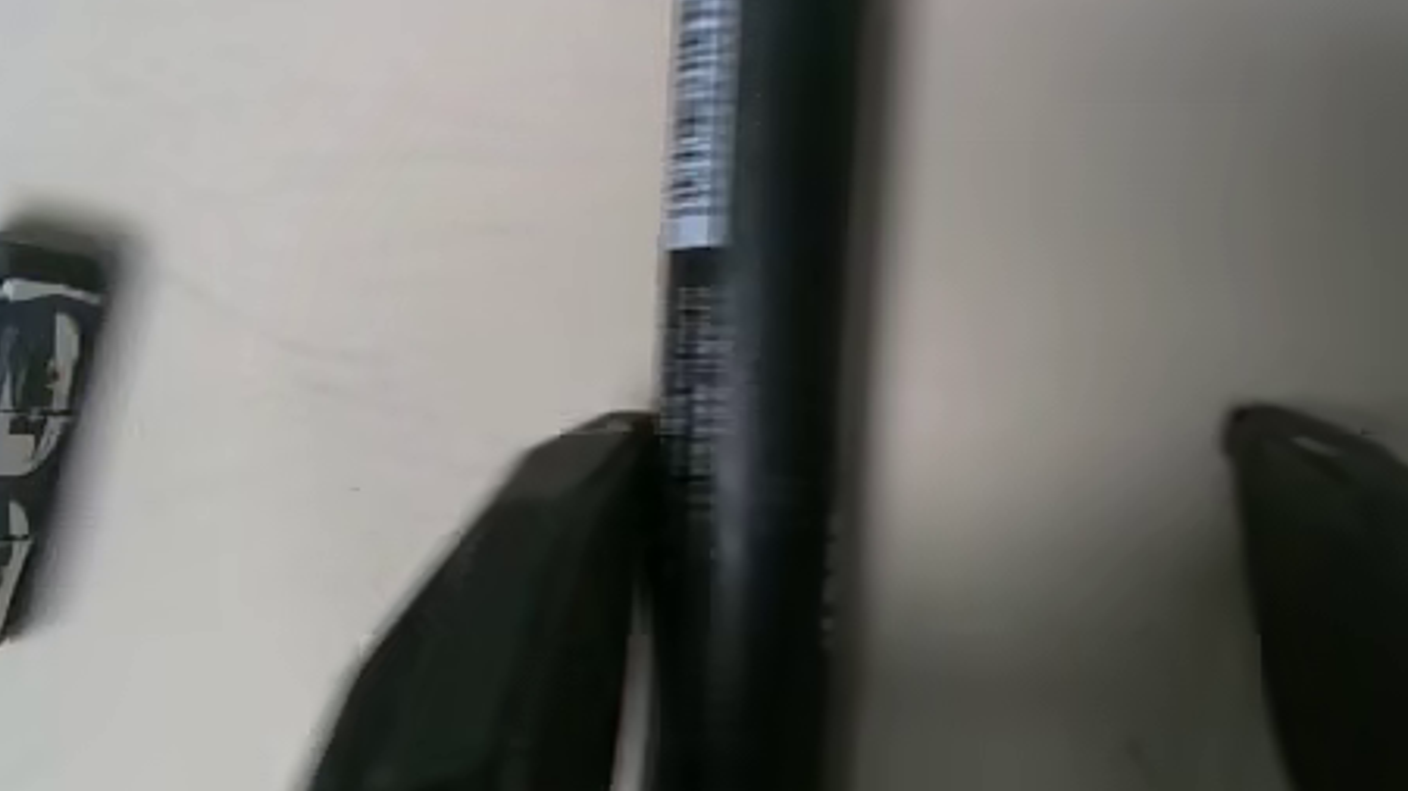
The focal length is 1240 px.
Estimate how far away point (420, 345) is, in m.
0.12
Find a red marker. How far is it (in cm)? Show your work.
Position in the image: (752, 389)
Edges: (661, 372), (864, 382)
Size in the image = √((864 - 661)² + (382 - 372)²) = 203 px
True size ≈ 2.0 cm
Depth = focal length · true size / size in the image = 1240 · 2.0 / 203 = 12.2 cm
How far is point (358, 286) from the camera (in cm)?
12.4
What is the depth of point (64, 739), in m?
0.13
